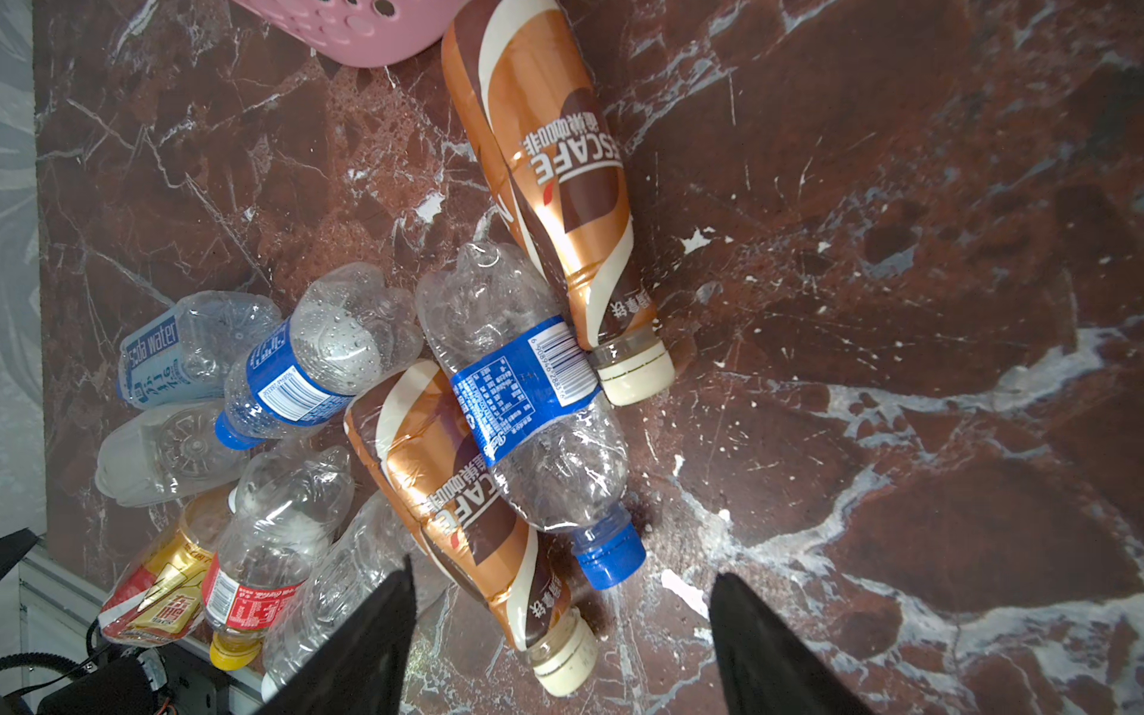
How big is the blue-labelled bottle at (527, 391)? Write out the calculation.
Real size ≈ 15.5 cm
Endpoints: (460, 249), (619, 582)
Apparent size = sqrt((619 - 460)^2 + (582 - 249)^2) = 369 px
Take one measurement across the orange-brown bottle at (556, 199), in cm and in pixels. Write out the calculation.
Real size ≈ 5.2 cm
Endpoints: (505, 221), (623, 172)
Apparent size = sqrt((623 - 505)^2 + (221 - 172)^2) = 128 px
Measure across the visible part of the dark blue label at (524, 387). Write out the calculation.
Real size ≈ 3.8 cm
Endpoints: (500, 348), (546, 424)
Apparent size = sqrt((546 - 500)^2 + (424 - 348)^2) = 89 px
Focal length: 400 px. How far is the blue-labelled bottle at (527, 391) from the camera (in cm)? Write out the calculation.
Distance from the camera = focal length * real size / apparent size = 400 * 15.5 / 369 = 16.8 cm
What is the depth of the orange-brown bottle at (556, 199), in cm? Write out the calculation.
Distance from the camera = focal length * real size / apparent size = 400 * 5.2 / 128 = 16.2 cm
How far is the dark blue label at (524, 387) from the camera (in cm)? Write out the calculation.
Distance from the camera = focal length * real size / apparent size = 400 * 3.8 / 89 = 17.1 cm
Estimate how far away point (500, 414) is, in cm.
17.8
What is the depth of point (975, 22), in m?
0.149
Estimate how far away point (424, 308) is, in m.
0.179
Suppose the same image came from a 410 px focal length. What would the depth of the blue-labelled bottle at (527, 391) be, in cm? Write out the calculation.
Distance from the camera = focal length * real size / apparent size = 410 * 15.5 / 369 = 17.2 cm
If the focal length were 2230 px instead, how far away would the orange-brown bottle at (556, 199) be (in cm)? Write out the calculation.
Distance from the camera = focal length * real size / apparent size = 2230 * 5.2 / 128 = 90.6 cm
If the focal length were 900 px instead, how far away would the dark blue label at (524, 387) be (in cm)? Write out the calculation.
Distance from the camera = focal length * real size / apparent size = 900 * 3.8 / 89 = 38.4 cm
